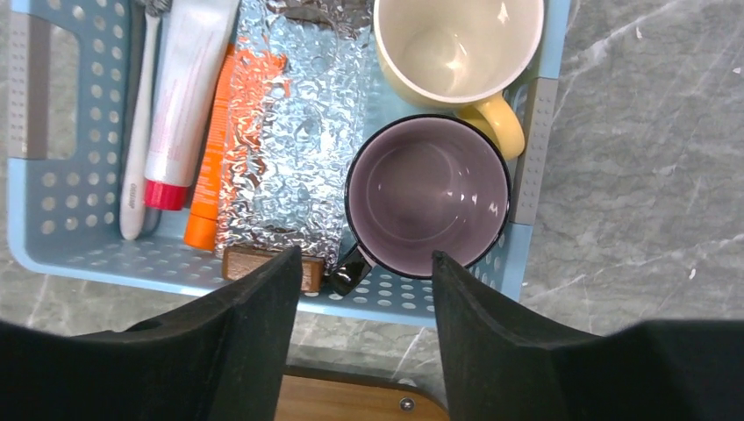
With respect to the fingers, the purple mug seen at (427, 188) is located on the right.
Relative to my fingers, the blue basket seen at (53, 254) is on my left.
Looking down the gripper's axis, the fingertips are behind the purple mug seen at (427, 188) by 8.7 cm.
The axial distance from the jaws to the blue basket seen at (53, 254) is 4.2 cm.
